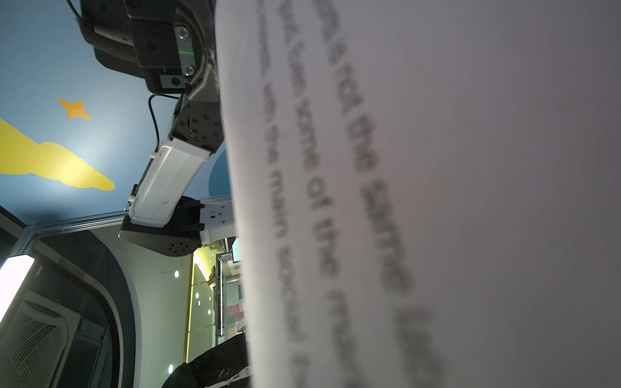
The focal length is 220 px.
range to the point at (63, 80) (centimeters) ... 48.5
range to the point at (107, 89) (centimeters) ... 52.1
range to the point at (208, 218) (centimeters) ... 41.7
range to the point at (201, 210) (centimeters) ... 41.6
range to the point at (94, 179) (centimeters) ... 66.9
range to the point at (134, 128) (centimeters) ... 60.3
